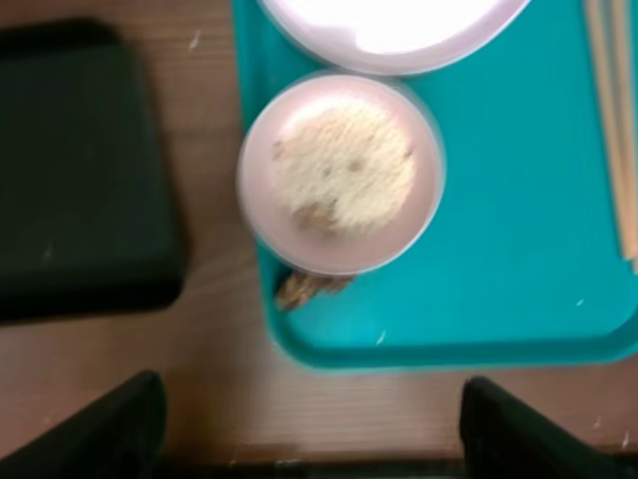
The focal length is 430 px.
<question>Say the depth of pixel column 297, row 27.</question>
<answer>249 mm</answer>
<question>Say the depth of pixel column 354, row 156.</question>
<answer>281 mm</answer>
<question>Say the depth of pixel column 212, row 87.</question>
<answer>288 mm</answer>
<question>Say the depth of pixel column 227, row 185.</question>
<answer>309 mm</answer>
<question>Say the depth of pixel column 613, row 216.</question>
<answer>308 mm</answer>
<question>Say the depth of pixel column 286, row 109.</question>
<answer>266 mm</answer>
